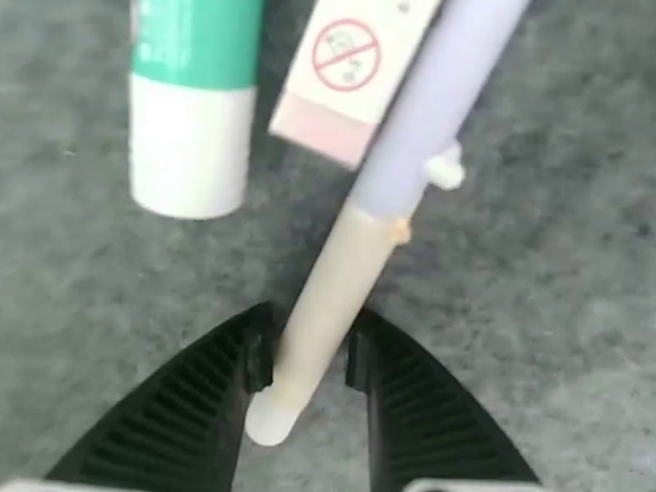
[request] Estimate how far from the lens point (417, 169) is.
[reply] The depth is 9.6 centimeters.
[request] Point (188, 246) — depth?
[reply] Depth: 11.4 centimeters.
[request] What's the range from the camera to the green-and-white glue stick at (192, 71)?
[reply] 8.1 centimeters from the camera.
[request] Could you estimate how far point (286, 103) is from the camera?
[reply] Maybe 8.6 centimeters.
[request] quick check: point (608, 344) or point (125, 1) closer to cam?
[reply] I'd say point (125, 1).
